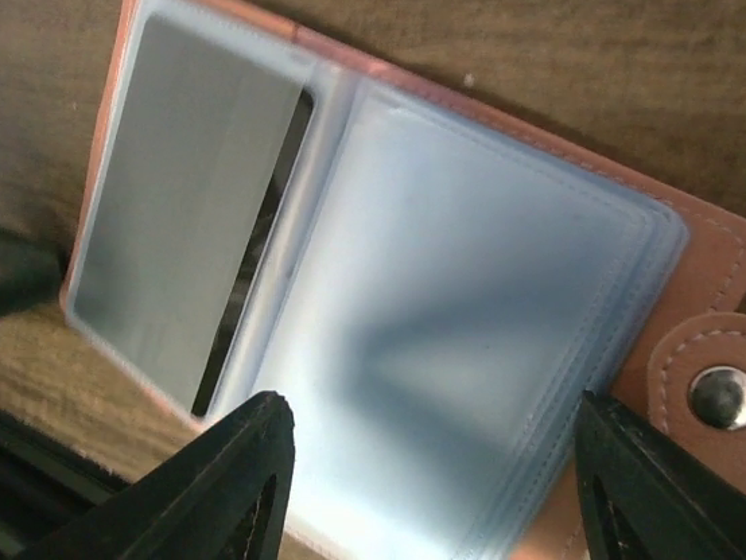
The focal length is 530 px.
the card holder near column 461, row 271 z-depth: 10 cm
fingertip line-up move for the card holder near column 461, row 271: 0 cm right, 2 cm up
